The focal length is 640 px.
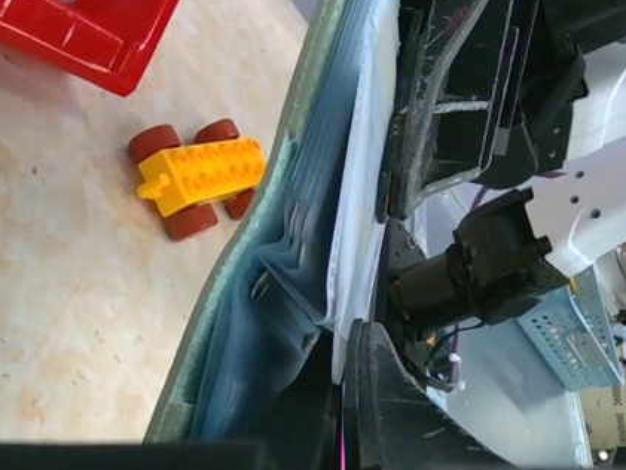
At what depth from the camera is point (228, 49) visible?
20.30 inches

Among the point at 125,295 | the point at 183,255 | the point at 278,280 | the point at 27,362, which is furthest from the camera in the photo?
the point at 183,255

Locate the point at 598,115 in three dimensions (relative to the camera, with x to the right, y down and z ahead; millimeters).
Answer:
(153, -64, 336)

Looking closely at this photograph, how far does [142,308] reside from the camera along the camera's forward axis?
1.083 feet

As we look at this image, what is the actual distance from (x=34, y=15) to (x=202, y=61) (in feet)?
0.62

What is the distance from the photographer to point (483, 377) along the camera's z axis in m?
0.70

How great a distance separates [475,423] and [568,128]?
1.249 ft

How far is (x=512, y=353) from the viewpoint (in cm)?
82.3

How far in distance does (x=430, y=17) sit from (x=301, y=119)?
72mm

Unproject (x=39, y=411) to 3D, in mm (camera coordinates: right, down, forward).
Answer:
(-109, 71, 261)

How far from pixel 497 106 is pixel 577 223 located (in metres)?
0.29

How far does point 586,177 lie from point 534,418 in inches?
17.25

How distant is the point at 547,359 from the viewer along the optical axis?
0.92 meters

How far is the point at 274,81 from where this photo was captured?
56.2 cm

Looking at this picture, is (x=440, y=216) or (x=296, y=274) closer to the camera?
(x=296, y=274)

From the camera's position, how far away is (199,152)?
1.223 ft

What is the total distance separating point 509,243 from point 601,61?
0.19 m

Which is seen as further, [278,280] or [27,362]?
[27,362]

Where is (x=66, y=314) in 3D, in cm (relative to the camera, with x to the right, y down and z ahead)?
(-10.9, 3.5, 29.0)

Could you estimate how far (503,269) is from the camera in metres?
0.49

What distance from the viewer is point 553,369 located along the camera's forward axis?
92.9 cm

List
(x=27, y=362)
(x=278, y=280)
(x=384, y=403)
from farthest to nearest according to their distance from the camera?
(x=27, y=362), (x=278, y=280), (x=384, y=403)
